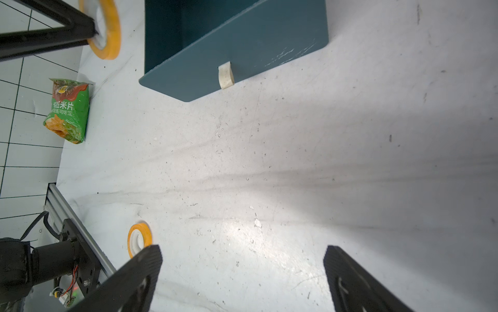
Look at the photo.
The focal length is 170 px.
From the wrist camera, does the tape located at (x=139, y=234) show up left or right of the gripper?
left
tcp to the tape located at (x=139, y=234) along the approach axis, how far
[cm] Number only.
13.2
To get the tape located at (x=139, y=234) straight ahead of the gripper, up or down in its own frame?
down
